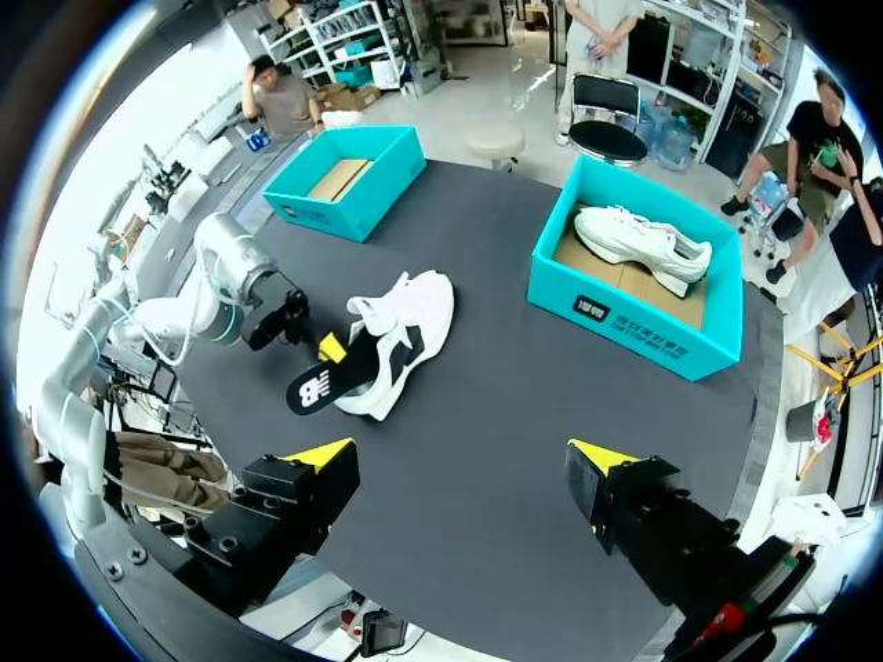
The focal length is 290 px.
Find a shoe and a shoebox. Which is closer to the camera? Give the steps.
Shoe: at (409, 317), depth: about 46.1 cm
Shoebox: at (691, 334), depth: about 32.1 cm
Depths: 32.1 < 46.1
Closer to the camera: shoebox
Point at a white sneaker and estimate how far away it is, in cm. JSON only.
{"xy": [617, 235], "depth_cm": 45.8}
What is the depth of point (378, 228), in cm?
63.9
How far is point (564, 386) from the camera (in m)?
0.460
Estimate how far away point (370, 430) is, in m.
0.484
